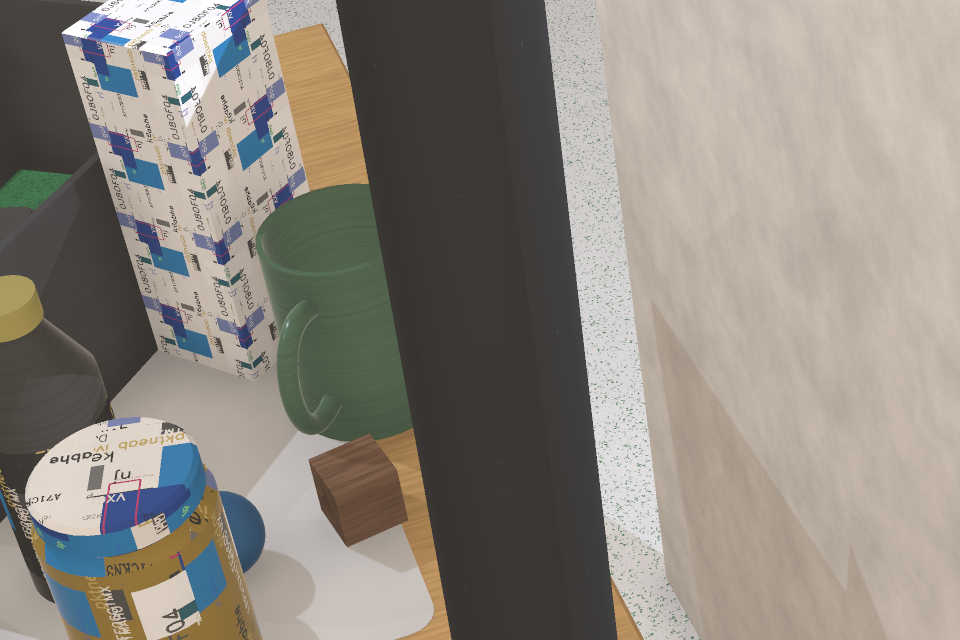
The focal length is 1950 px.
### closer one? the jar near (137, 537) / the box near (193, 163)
The jar.

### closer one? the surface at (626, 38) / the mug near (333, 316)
The mug near (333, 316).

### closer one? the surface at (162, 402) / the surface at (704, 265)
The surface at (162, 402).

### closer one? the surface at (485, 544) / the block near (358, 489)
The surface at (485, 544).

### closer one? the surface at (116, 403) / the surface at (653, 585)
The surface at (116, 403).

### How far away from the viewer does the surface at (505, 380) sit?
42.2 cm.

